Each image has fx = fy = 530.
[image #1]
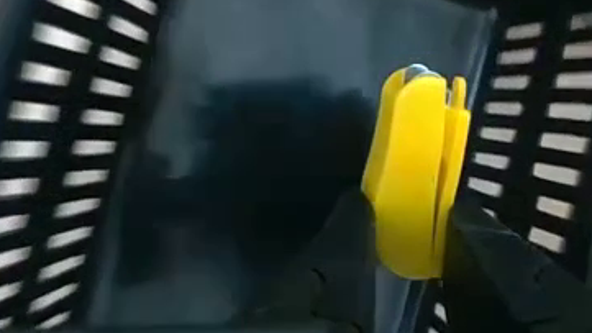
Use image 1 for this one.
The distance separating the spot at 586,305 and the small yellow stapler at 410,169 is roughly 4.2 centimetres.
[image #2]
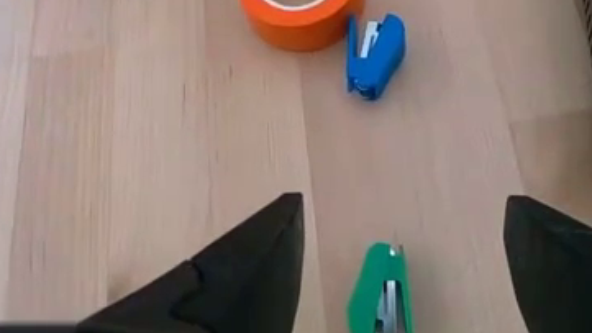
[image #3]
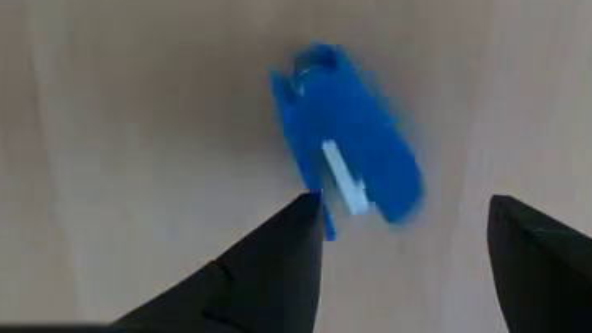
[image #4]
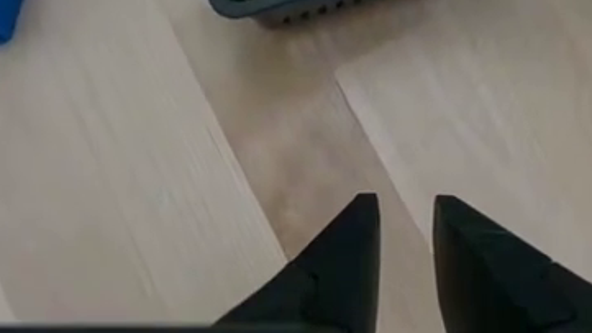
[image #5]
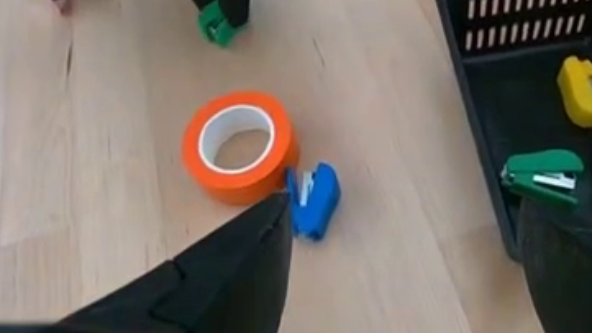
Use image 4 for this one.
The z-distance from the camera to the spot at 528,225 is 19.3 centimetres.
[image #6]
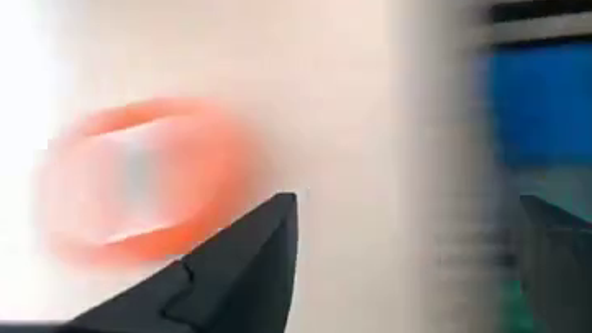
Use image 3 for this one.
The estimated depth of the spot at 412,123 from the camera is 12.3 centimetres.
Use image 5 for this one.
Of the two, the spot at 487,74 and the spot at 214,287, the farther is the spot at 487,74.
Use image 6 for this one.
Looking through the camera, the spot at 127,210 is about 20.8 centimetres away.
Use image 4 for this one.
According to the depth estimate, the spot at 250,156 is 20.3 centimetres from the camera.
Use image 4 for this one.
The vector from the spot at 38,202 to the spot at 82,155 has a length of 2.2 centimetres.
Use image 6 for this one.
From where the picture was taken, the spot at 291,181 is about 21.0 centimetres away.
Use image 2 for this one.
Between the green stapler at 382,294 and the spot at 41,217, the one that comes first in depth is the green stapler at 382,294.
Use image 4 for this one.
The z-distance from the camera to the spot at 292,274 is 7.2 centimetres.
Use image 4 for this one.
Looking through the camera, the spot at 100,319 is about 19.8 centimetres away.
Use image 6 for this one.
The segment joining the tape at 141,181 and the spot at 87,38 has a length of 8.6 centimetres.
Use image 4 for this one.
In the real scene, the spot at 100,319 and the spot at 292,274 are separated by 14.8 centimetres, point to point.
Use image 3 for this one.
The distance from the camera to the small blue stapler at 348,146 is 10.5 centimetres.
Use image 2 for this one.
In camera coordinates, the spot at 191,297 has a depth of 6.7 centimetres.
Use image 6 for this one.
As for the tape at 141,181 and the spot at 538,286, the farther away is the tape at 141,181.
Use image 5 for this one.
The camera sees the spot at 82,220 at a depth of 31.9 centimetres.
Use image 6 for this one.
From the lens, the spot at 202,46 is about 23.2 centimetres away.
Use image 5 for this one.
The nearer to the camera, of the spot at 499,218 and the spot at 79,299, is the spot at 499,218.
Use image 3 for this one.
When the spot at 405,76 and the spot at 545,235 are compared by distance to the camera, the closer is the spot at 545,235.
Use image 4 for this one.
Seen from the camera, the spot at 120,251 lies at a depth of 20.1 centimetres.
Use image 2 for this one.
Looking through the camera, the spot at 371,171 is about 23.8 centimetres away.
